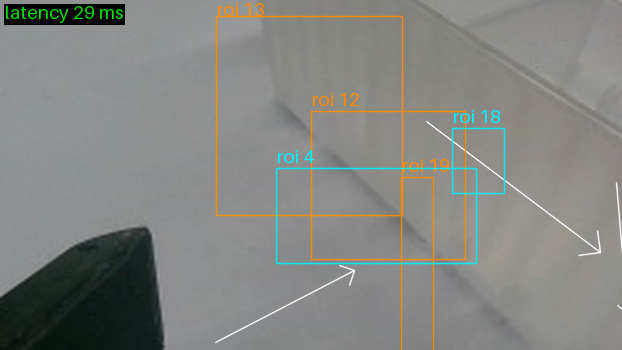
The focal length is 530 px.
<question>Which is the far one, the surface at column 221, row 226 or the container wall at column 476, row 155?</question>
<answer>The surface at column 221, row 226</answer>
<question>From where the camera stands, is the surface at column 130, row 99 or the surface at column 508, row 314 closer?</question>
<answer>The surface at column 508, row 314</answer>
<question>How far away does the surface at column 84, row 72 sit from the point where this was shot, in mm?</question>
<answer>277 mm</answer>
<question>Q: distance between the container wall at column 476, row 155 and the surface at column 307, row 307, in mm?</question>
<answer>76 mm</answer>
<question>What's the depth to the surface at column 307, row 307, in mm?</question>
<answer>178 mm</answer>
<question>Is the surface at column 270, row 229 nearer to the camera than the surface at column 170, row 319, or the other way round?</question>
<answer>The surface at column 170, row 319</answer>
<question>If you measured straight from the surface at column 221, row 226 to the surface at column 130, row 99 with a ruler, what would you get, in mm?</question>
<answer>94 mm</answer>
